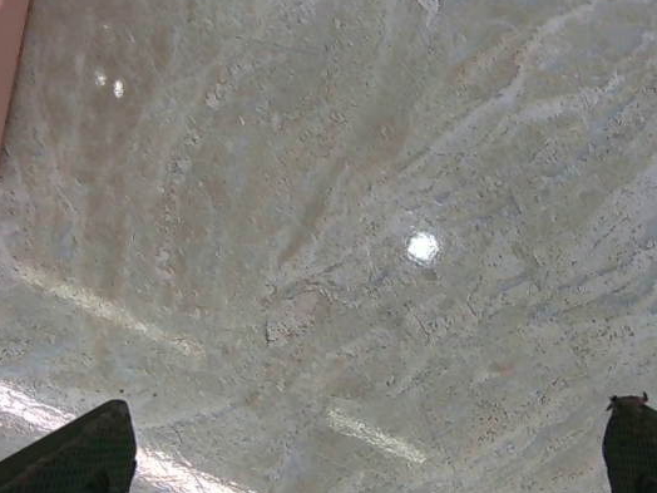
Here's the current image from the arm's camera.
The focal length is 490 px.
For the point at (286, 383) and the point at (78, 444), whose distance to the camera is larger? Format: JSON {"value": "point at (286, 383)"}
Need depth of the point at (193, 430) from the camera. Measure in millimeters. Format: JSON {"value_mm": 184}
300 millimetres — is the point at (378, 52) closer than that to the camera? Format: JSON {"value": true}
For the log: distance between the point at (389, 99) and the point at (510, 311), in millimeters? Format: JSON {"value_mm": 95}
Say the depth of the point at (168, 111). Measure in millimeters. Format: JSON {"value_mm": 181}
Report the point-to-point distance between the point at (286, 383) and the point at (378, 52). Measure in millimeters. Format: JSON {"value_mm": 129}
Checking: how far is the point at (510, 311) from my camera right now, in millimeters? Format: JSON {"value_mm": 189}
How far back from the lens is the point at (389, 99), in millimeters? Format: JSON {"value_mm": 185}
